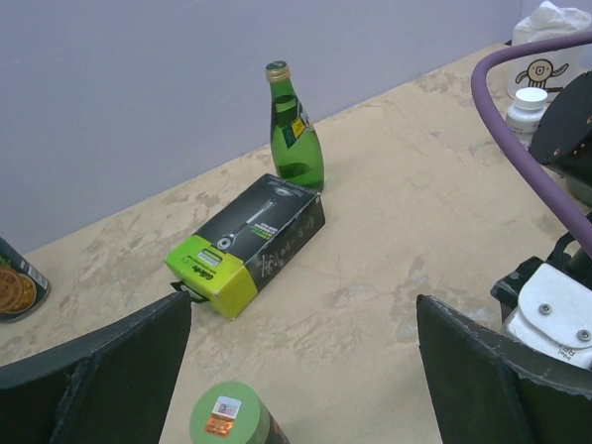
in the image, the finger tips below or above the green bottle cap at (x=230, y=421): above
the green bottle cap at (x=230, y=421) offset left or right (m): 0.053 to the left
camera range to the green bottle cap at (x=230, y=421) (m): 0.254
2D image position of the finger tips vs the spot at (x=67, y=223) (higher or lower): lower
